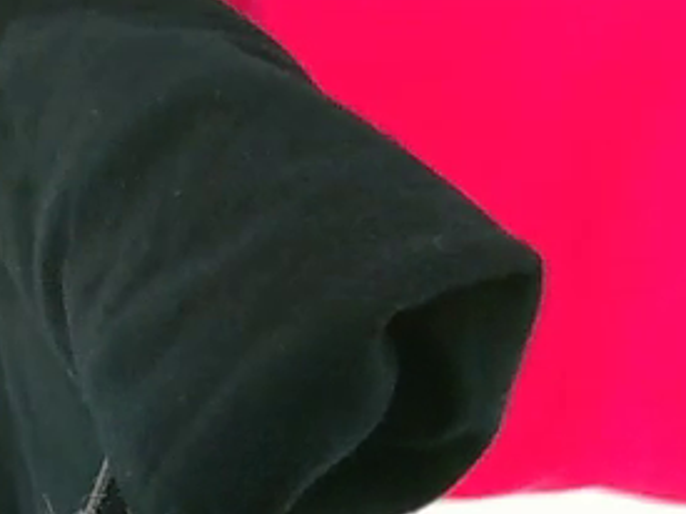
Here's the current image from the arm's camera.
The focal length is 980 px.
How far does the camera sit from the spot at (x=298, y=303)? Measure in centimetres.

11.3 centimetres.

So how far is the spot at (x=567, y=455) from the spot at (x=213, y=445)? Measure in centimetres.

26.0 centimetres.

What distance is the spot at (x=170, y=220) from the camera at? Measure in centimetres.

13.2 centimetres.

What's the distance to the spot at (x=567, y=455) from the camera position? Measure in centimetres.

34.5 centimetres.

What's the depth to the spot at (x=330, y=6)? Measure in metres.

0.339 metres.

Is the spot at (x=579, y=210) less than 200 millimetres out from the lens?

No.

